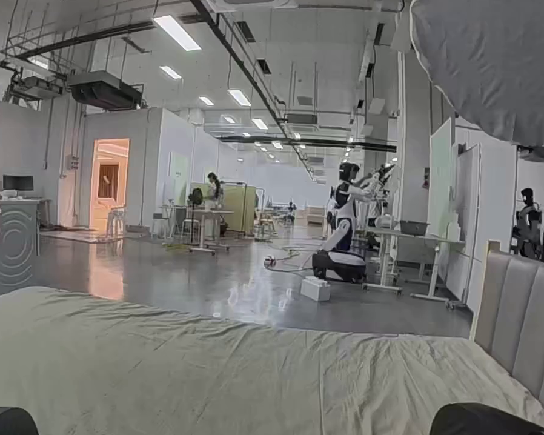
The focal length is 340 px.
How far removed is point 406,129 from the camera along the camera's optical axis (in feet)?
18.791

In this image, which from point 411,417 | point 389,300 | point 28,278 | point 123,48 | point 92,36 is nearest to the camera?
point 411,417

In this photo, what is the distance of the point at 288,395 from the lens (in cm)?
74.4

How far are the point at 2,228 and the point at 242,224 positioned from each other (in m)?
5.280

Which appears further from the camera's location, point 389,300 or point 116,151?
point 116,151

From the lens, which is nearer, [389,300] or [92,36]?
[389,300]

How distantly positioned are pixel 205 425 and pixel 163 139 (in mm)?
7277

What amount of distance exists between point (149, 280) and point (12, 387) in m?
3.291

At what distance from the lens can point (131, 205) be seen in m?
7.192

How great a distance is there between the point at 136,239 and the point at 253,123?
370.2cm

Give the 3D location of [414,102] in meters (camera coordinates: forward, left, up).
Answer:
(5.713, -2.578, 2.077)

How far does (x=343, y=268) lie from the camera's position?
4.317 meters

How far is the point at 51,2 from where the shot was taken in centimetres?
538.1

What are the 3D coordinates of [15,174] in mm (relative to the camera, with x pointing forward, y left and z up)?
(6251, 5704, 1081)

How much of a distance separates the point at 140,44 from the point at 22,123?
10.954 feet

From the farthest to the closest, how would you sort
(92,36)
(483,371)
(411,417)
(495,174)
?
(92,36) → (495,174) → (483,371) → (411,417)

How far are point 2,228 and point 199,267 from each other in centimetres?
278.8

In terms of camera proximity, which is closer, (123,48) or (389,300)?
(389,300)

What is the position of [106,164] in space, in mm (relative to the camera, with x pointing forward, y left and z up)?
(7336, 3805, 1292)

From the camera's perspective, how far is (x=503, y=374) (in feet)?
2.671

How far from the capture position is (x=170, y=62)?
736.5cm

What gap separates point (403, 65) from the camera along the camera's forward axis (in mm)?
5764

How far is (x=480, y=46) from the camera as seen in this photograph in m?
1.024
